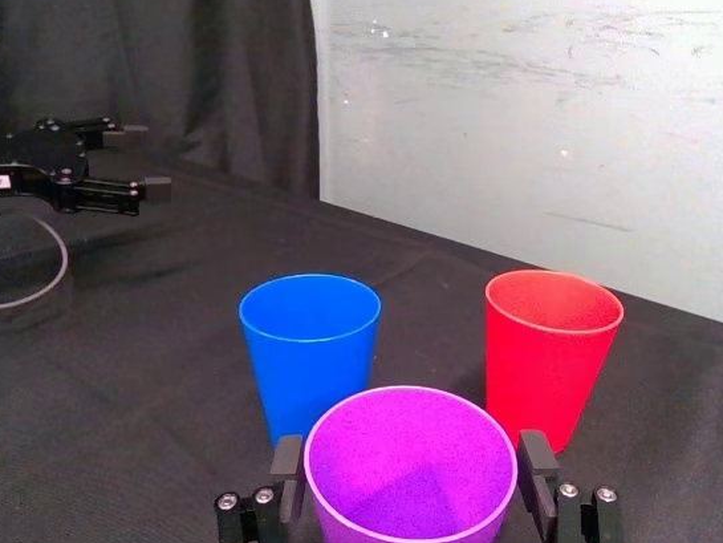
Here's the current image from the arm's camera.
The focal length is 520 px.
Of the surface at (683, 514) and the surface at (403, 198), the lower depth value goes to the surface at (683, 514).
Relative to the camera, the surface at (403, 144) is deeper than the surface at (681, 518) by 65.2 centimetres.
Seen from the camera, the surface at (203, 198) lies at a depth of 64.4 centimetres.
